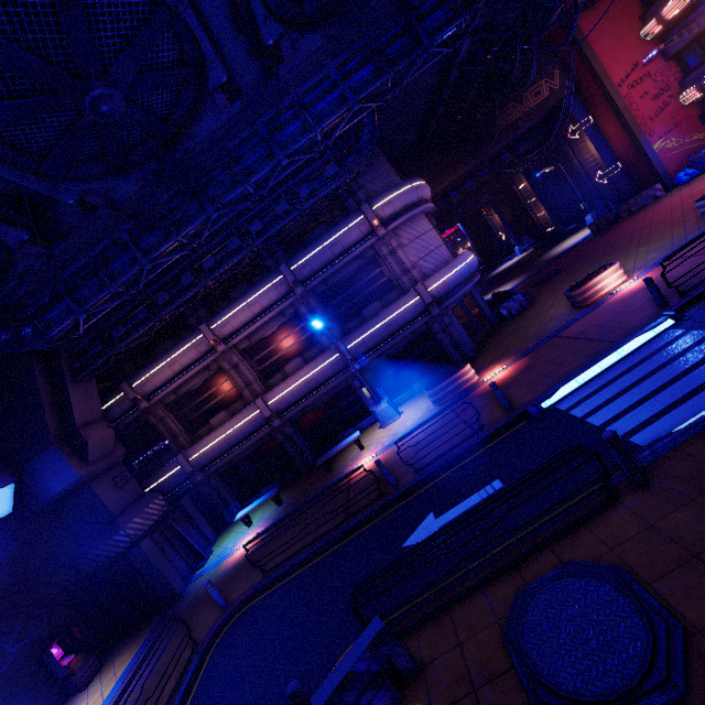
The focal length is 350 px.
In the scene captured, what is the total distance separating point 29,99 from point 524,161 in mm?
32925

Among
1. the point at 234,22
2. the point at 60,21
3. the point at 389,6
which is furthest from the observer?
the point at 389,6

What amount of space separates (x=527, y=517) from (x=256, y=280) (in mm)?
15629

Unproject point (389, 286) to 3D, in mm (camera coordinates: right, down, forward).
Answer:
(1924, -3417, 18375)

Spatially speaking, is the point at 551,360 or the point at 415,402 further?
the point at 415,402

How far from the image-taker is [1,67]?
19.6ft

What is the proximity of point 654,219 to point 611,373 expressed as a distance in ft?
51.7

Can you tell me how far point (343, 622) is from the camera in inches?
309

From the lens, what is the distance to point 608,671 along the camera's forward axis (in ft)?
13.4

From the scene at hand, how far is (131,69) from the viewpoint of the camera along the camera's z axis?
694 cm

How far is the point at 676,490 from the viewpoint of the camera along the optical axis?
5.55m

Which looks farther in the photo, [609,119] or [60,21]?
[609,119]

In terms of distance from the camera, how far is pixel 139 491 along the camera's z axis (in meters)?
17.1

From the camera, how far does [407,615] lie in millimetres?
6695

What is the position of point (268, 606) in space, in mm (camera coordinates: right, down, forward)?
(-2462, 7417, 10297)

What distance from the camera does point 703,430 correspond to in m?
6.19

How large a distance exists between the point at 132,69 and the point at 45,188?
3.28 m

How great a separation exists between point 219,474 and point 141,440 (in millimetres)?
4673

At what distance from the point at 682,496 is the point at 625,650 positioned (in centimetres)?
260

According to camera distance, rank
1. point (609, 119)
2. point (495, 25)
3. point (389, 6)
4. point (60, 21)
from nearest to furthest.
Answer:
point (60, 21) < point (389, 6) < point (495, 25) < point (609, 119)

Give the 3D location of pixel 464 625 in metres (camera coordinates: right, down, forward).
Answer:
(1.84, 4.49, 5.80)

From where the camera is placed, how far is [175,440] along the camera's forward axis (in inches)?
744

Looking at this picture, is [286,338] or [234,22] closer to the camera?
[234,22]
